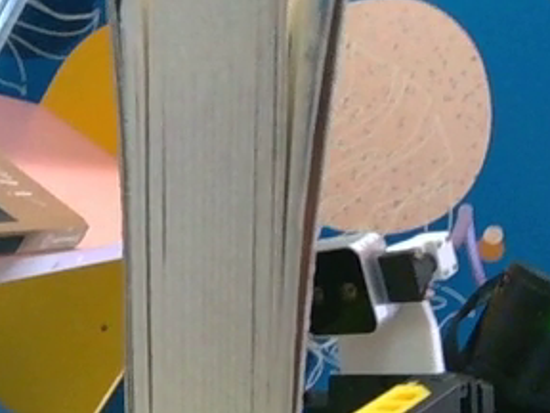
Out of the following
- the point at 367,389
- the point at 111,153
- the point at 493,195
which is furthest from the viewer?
the point at 493,195

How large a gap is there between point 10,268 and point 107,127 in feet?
1.198

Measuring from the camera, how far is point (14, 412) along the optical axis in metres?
0.689

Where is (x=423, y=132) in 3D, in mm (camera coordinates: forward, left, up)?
(753, -142, 70)

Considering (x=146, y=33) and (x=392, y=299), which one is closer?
(x=146, y=33)

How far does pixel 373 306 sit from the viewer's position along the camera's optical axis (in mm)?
327

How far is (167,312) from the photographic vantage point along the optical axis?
0.062m

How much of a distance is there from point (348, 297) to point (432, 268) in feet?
0.142

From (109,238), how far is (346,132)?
38.5 cm

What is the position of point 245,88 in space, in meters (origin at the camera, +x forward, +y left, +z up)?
(0.060, 0.002, 0.009)

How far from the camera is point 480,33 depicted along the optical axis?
743mm

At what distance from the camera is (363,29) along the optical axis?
760mm

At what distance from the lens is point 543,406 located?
0.367 metres

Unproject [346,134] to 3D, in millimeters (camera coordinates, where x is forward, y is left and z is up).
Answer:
(764, -70, 70)

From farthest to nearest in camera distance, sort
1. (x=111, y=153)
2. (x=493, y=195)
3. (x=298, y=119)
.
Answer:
1. (x=493, y=195)
2. (x=111, y=153)
3. (x=298, y=119)

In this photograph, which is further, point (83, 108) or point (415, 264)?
point (83, 108)

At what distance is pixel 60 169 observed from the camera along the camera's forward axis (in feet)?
1.655

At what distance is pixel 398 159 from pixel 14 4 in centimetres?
43.2

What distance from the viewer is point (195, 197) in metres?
0.061

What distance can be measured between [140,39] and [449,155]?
711 millimetres

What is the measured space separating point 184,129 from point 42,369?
0.678 m

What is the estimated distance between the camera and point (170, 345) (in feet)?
0.202

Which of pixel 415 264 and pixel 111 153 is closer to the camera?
pixel 415 264
